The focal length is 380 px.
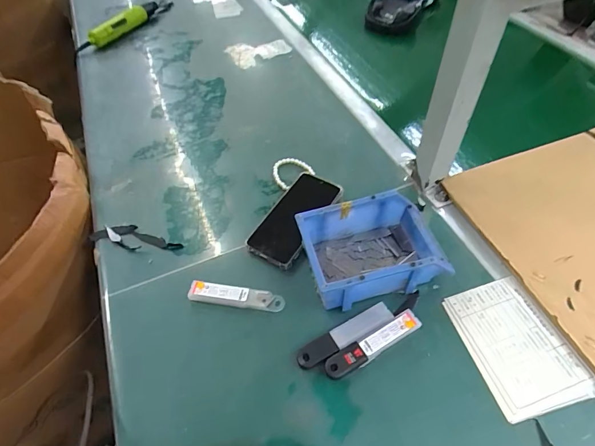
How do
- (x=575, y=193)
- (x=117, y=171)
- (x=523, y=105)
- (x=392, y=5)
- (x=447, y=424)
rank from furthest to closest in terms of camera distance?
(x=523, y=105) > (x=392, y=5) > (x=117, y=171) > (x=575, y=193) > (x=447, y=424)

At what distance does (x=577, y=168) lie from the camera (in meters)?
0.569

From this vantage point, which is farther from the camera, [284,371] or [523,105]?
[523,105]

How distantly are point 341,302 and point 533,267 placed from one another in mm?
261

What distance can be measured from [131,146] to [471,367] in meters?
0.657

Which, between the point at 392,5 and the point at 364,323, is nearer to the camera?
the point at 364,323

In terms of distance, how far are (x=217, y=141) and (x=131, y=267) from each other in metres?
0.268

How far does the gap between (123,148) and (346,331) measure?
533 mm

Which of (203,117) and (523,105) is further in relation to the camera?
(523,105)

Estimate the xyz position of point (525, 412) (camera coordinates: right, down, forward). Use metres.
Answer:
(0.245, 0.204, 0.405)

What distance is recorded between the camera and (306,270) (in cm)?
52.1

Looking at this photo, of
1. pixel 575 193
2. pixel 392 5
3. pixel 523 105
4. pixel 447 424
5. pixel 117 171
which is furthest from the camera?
pixel 523 105

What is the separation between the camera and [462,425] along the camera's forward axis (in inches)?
16.05

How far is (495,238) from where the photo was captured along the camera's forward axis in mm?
521

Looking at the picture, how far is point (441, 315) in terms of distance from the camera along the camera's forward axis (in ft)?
1.566

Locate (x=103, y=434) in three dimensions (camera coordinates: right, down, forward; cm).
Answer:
(-50.3, 55.0, 97.3)

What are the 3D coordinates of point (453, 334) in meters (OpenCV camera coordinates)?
(0.193, 0.138, 0.466)

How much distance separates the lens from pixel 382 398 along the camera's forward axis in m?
0.422

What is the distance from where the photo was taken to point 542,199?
542mm

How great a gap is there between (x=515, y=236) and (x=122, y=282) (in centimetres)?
55.3

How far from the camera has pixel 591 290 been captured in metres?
0.469

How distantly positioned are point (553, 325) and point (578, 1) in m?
0.796

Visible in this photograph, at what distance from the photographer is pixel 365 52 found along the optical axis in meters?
0.947
